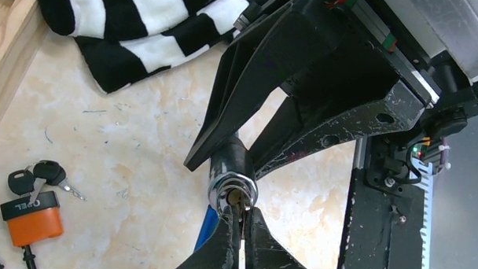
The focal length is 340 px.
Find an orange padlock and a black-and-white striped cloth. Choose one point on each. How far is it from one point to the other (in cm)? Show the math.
Orange padlock: pixel (33, 219), depth ≈ 31.1 cm
Black-and-white striped cloth: pixel (144, 26), depth ≈ 41.6 cm
Gap in the image plane ≈ 23.5 cm
Depth gap = 41.6 - 31.1 = 10.5 cm
Straight-line distance = √(gap in the image plane² + depth gap²) = √(23.5² + 10.5²) = 25.7 cm
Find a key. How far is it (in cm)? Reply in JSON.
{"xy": [21, 178], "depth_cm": 32.3}
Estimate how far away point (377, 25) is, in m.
0.134
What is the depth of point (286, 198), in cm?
42.4
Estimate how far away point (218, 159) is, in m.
0.181
